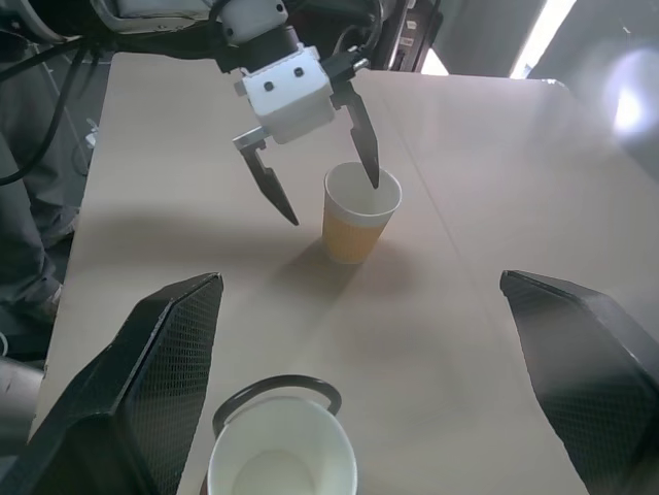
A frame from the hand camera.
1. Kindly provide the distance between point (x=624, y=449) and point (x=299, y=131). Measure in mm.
229
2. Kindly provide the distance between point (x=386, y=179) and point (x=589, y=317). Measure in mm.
316
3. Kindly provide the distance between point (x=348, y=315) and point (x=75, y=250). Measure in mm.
261
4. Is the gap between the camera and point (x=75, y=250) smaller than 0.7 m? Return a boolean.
true
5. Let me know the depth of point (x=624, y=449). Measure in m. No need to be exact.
0.06
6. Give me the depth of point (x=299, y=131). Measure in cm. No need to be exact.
26
